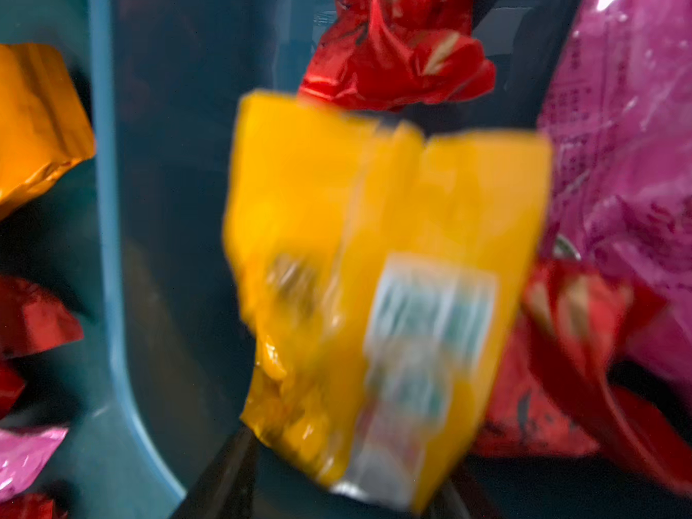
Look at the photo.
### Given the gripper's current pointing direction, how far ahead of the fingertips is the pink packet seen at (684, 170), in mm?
~8mm

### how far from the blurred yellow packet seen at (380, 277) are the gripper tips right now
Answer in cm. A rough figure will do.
~6cm

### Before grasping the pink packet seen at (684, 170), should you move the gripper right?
yep

